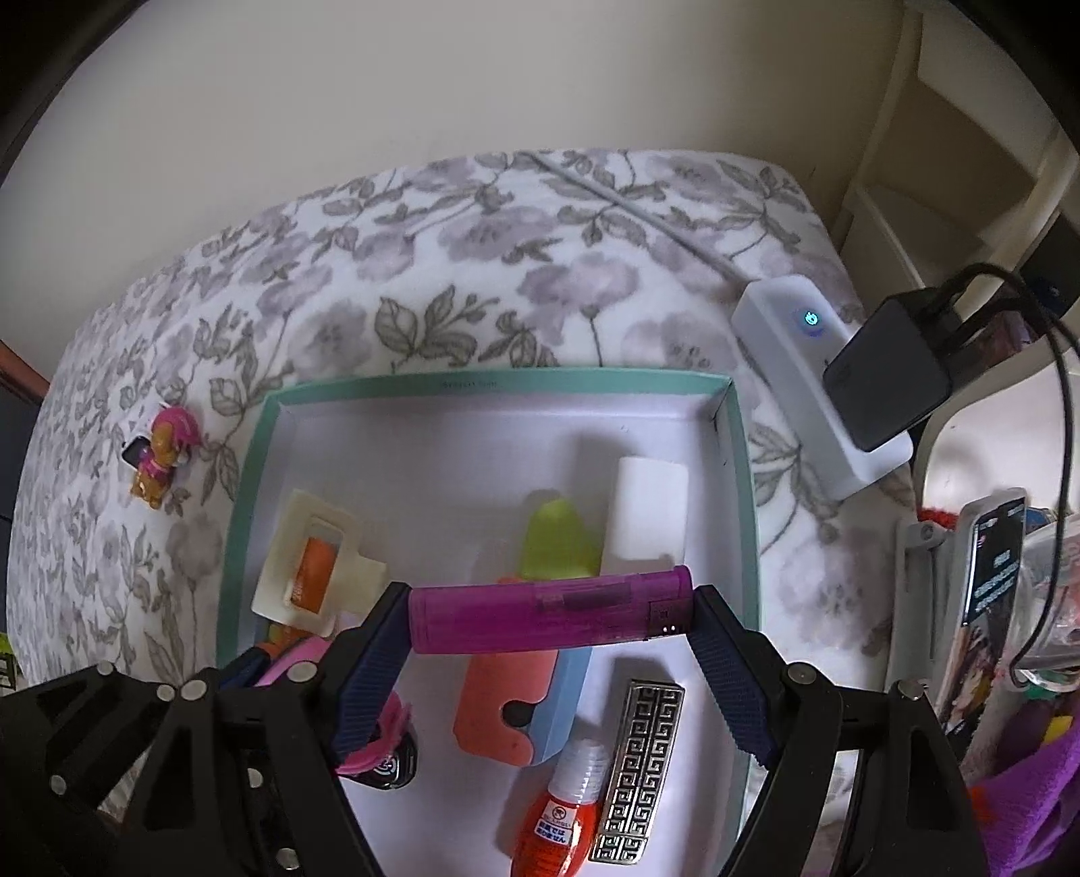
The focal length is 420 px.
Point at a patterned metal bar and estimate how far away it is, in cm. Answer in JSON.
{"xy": [638, 770], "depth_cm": 11.8}
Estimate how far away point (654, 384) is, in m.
0.165
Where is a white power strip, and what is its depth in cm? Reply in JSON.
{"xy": [811, 378], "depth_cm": 15.6}
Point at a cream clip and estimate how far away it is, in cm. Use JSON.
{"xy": [311, 567], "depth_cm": 13.7}
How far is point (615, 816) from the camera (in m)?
0.112
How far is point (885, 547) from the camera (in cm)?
15.3
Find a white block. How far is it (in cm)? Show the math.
Pixel: (649, 513)
Opposite edges: (609, 514), (687, 521)
Apparent size = sqrt((687 - 609)^2 + (521 - 514)^2) = 78 px
True size: about 2.5 cm
Distance = focal length * true size / apparent size = 420 * 2.5 / 78 = 13.5 cm
